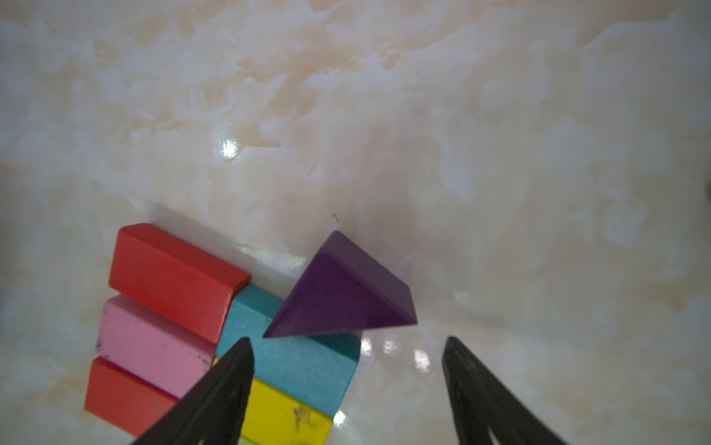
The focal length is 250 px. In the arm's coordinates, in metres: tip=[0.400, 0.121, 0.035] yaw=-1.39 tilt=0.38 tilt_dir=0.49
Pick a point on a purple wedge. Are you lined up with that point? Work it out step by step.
Purple wedge: pixel (343, 293)
Going straight down, the gripper lands at: (355, 320)
Offset right in the picture ≈ -0.001 m
Offset up in the picture ≈ 0.026 m
Picture right, in the arm's axes = (cos(yaw), sin(yaw)) = (cos(-1.39), sin(-1.39)) = (0.180, -0.984)
Picture up, in the arm's axes = (-sin(yaw), cos(yaw)) = (0.984, 0.180)
Move = offset right × picture right + offset up × picture up = -0.001 × (0.180, -0.984) + 0.026 × (0.984, 0.180) = (0.025, 0.006) m
New position = tip + move = (0.400, 0.121) + (0.025, 0.006) = (0.425, 0.127) m
Length of the move = √(0.025² + 0.006²) = 0.026 m
Lined up (within 0.02 m)? 0.026 ≥ 0.02, so no
